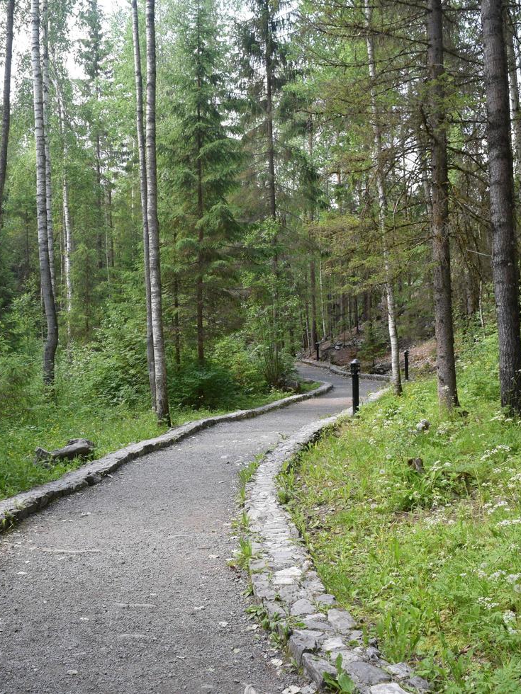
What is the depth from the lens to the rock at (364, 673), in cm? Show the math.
Edges: (342, 665), (391, 680)
Physical size across the line of sight ~ 27.7 cm
Size in the image = sqrt((391 - 342)**2 + (680 - 665)**2) = 51 px
Focal length ~ 570 px
Depth = focal length * physical size / size in the image = 570 * 27.7 / 51 = 309.6 cm
